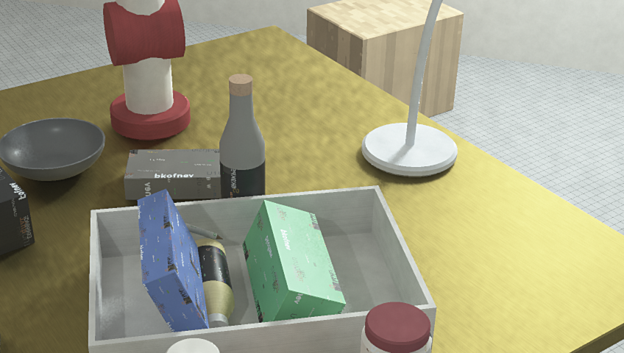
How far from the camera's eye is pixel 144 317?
111.0cm

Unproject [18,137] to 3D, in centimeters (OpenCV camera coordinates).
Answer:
(-45.6, -6.0, 142.4)

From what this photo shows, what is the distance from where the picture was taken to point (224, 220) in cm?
121.6

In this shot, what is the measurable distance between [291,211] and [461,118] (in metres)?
2.17

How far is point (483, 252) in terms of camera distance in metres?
1.24

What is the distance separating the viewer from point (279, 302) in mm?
1024

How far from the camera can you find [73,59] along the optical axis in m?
3.61

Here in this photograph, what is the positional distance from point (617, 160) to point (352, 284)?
2.09 meters

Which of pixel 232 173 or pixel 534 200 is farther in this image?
pixel 534 200

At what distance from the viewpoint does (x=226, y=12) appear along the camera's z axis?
3.91m

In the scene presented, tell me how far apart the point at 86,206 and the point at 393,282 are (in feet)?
1.51

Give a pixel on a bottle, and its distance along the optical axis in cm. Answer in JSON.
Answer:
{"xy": [241, 144], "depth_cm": 117.8}

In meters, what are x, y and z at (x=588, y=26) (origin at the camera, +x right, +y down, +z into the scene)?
(1.065, -0.577, 3.540)

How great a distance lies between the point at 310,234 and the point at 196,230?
0.14m

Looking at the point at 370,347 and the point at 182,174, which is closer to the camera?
the point at 370,347

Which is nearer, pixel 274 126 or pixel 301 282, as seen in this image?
pixel 301 282

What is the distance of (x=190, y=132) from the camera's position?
1514 mm

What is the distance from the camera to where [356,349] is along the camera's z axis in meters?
1.03
